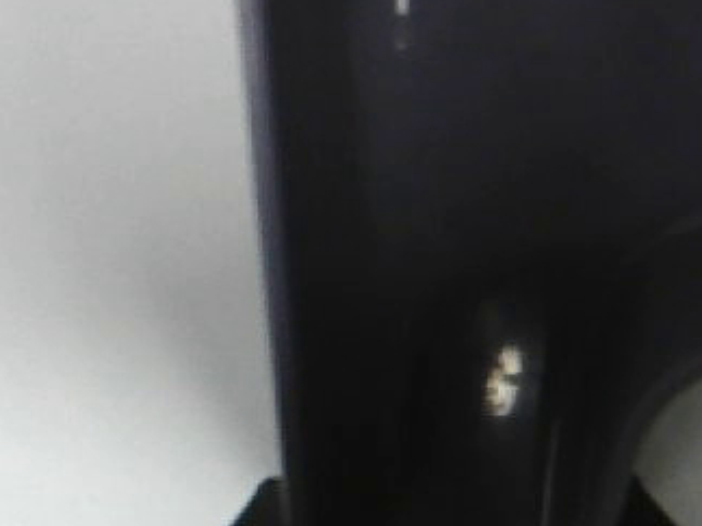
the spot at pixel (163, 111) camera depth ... 12.5 centimetres
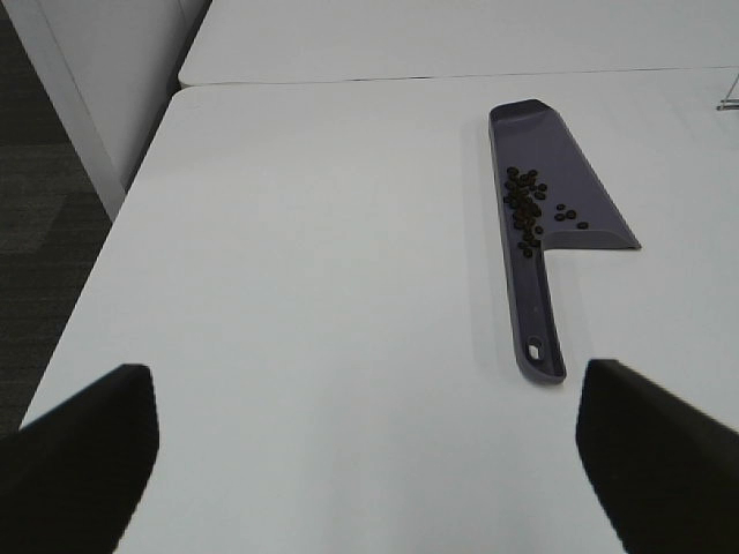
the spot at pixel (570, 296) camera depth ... 38.0 centimetres
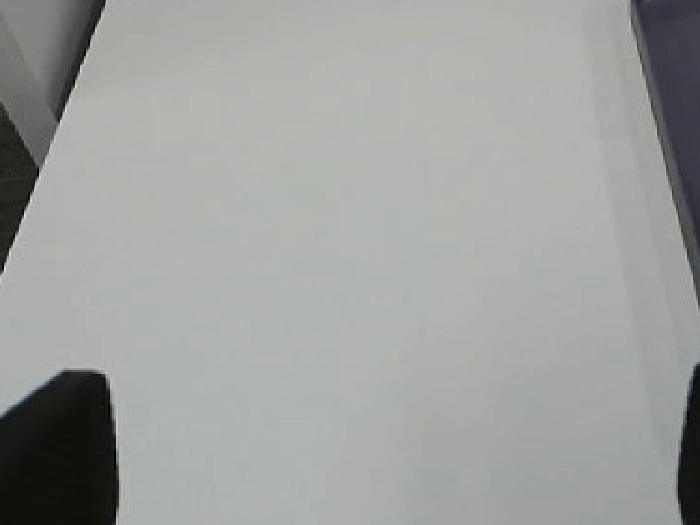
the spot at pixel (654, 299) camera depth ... 42.6 centimetres
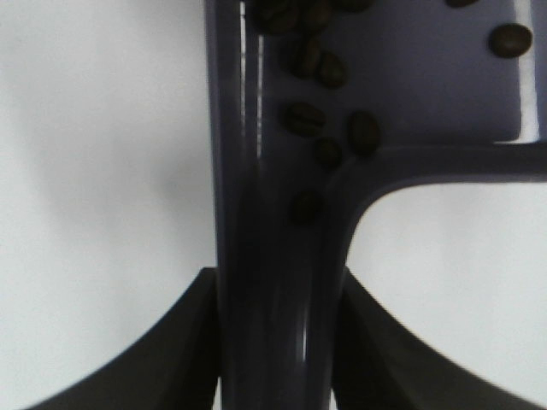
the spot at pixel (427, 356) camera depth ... 7.5 centimetres
